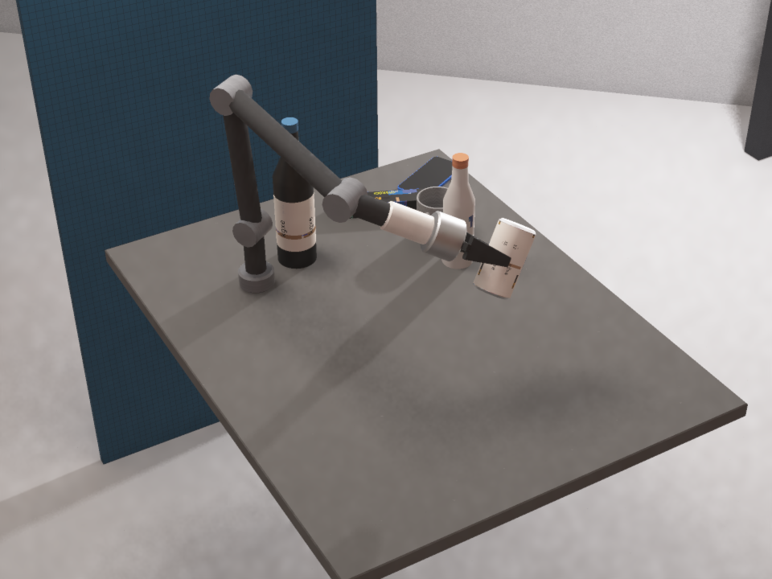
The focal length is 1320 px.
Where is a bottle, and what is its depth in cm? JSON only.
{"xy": [293, 211], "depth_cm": 246.0}
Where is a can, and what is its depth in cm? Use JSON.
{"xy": [511, 246], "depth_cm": 214.1}
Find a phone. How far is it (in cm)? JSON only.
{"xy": [429, 174], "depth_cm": 279.7}
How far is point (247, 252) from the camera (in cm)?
243.8
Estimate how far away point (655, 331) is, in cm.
237.3
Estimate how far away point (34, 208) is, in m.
4.233
